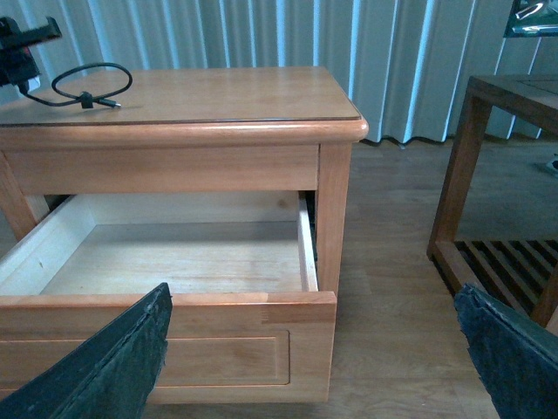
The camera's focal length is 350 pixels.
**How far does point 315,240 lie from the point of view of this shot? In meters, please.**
0.479 meters

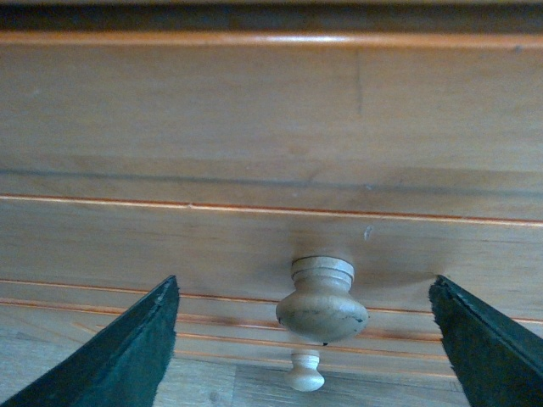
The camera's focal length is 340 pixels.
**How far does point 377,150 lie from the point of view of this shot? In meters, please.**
0.055 meters

